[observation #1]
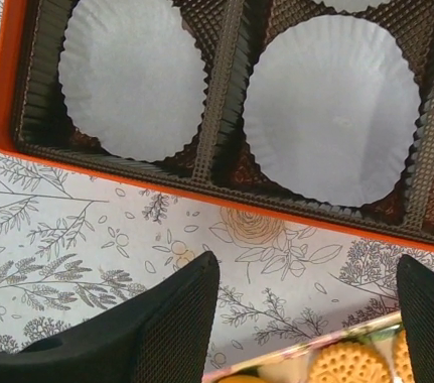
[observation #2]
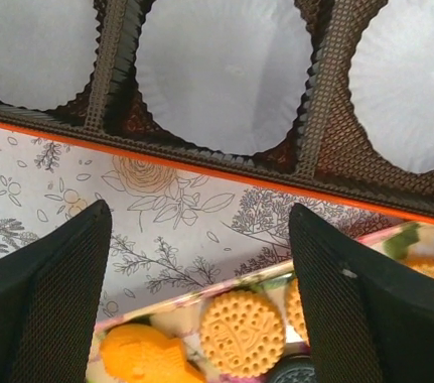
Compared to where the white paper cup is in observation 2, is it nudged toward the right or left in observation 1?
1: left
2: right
2
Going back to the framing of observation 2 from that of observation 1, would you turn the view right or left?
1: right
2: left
1
